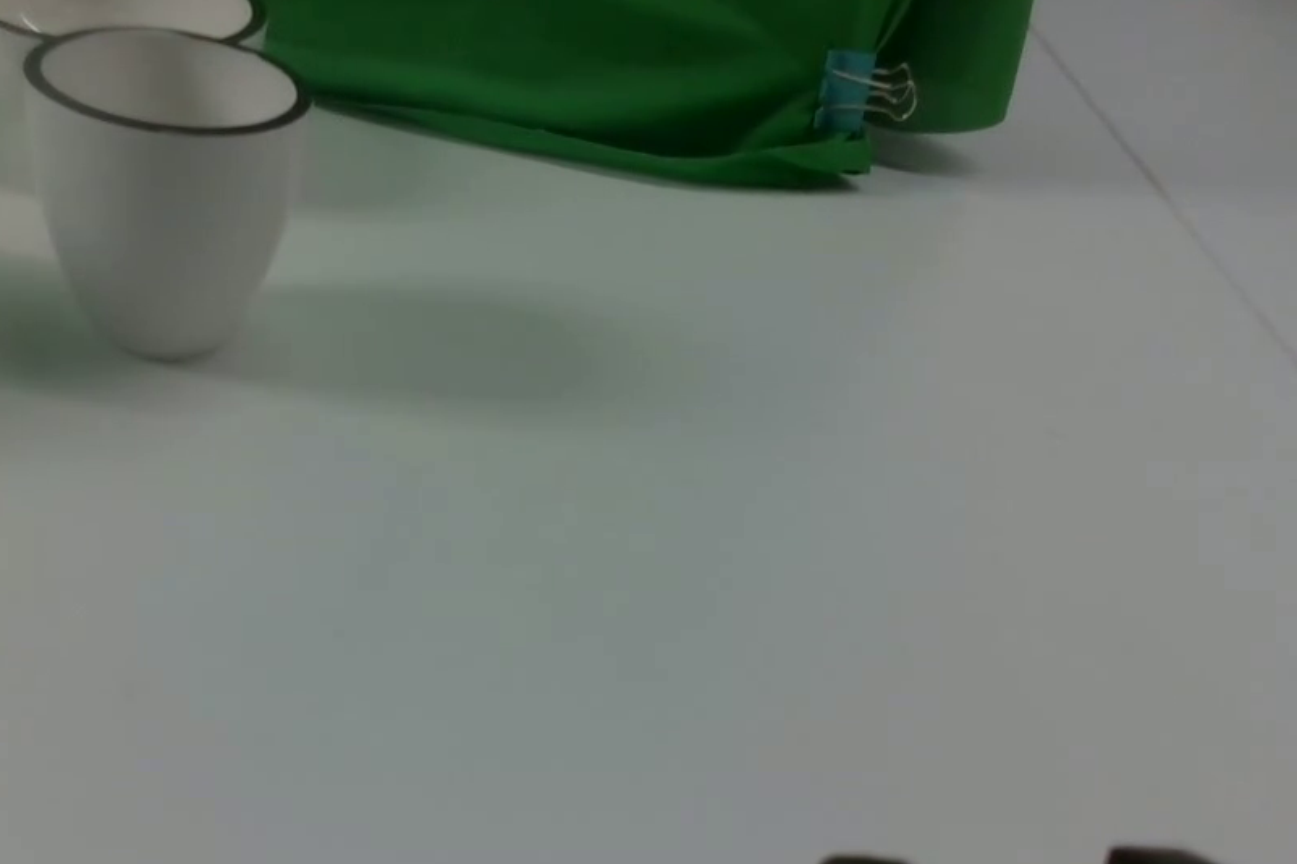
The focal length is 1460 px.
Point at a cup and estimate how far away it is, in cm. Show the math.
Position in the image: (170, 238)
Opposite edges: (35, 174), (287, 214)
Size in pixels = sqrt((287 - 35)**2 + (214 - 174)**2) = 255 px
Physical size ~ 6.7 cm
Depth = focal length * physical size / size in pixels = 1460 * 6.7 / 255 = 38.4 cm
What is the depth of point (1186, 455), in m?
0.487
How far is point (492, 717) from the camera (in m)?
0.331
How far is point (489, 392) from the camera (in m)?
0.445
